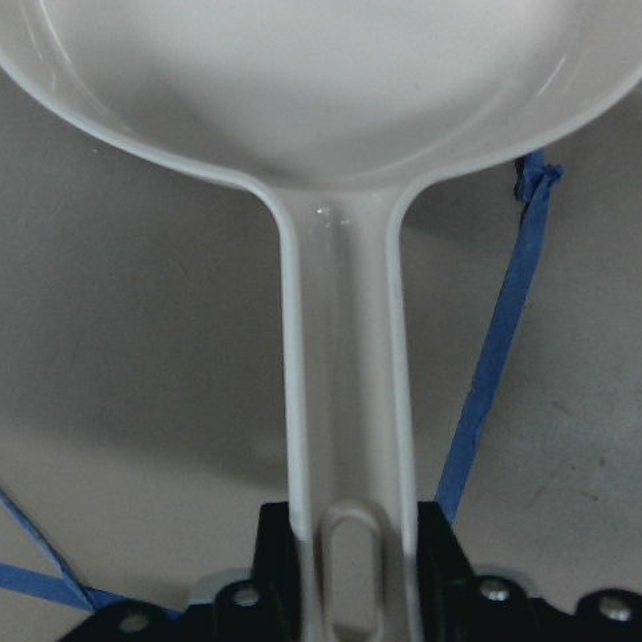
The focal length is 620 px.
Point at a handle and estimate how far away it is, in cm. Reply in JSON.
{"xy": [344, 324], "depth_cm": 16.0}
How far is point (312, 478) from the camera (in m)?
0.148
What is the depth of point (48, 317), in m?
0.234
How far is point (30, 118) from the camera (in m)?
0.228
